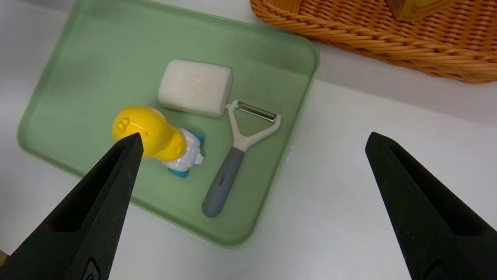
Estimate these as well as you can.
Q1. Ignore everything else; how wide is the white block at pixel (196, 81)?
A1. 6.2 cm

